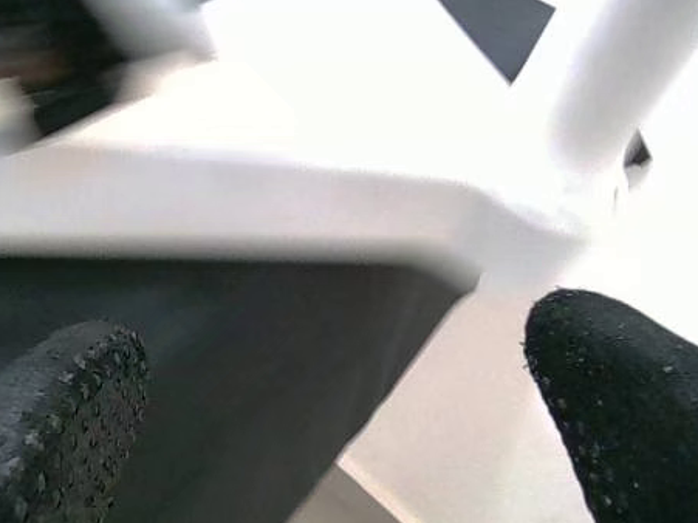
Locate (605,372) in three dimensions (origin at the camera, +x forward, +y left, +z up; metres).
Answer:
(0.082, -0.032, -0.014)

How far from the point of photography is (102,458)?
77 mm

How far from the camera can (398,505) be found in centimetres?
86.9

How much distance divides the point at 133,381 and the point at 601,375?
2.52 inches

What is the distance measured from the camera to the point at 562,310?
9.5cm

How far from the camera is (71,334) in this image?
0.084 metres

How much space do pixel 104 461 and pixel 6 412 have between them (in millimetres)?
17

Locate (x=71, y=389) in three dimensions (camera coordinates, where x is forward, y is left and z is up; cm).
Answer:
(7.1, 3.2, -1.5)

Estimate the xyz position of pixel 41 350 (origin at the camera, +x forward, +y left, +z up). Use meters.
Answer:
(0.079, 0.040, -0.012)

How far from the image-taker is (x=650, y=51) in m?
0.231

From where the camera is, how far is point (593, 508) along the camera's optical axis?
8.1 centimetres

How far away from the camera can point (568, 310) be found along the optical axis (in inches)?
3.69

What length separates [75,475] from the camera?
2.69 inches

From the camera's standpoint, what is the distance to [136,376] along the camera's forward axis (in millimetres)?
92
